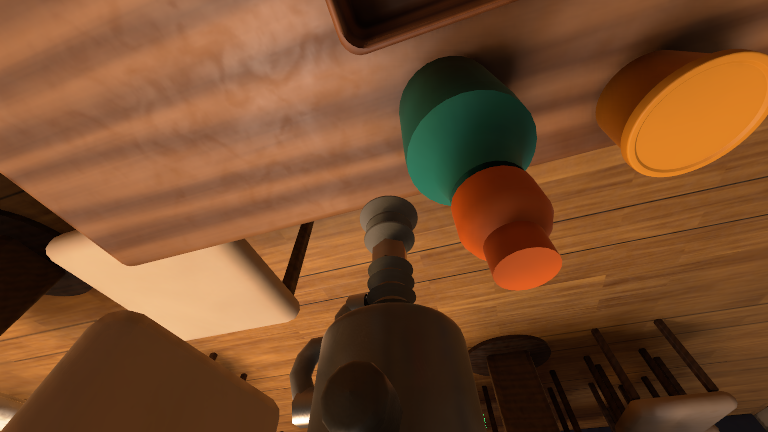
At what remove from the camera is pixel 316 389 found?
6.5 centimetres

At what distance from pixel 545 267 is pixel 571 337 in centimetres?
257.6

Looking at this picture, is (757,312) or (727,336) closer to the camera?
(757,312)

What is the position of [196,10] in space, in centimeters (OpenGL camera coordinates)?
(-14.4, 15.7, -22.2)

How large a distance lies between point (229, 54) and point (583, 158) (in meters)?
1.360

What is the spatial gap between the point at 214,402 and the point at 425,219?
1051 mm

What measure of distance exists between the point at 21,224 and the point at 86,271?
1.044 meters

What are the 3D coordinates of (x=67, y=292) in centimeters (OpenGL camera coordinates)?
(-185.5, -44.8, -169.7)

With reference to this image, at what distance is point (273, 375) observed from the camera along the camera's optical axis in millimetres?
2533

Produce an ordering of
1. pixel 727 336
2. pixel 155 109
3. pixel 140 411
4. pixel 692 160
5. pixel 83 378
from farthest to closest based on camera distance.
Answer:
pixel 727 336, pixel 140 411, pixel 83 378, pixel 155 109, pixel 692 160

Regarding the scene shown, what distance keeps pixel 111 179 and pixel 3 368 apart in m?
3.776

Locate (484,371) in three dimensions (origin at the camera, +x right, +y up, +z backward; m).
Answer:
(0.839, -1.299, -2.418)

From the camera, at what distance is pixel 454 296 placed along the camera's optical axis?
1.810m

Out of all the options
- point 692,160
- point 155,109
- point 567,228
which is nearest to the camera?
point 692,160

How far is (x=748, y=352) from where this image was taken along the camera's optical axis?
2323mm

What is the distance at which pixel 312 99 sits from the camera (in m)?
0.265

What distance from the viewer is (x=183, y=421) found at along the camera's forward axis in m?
0.510

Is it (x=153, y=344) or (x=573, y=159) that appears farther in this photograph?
(x=573, y=159)

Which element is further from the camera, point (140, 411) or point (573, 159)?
point (573, 159)

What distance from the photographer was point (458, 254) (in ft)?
5.139

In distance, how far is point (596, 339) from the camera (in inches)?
79.56

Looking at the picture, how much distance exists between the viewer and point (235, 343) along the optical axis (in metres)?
2.167

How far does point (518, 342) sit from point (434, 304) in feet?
2.591
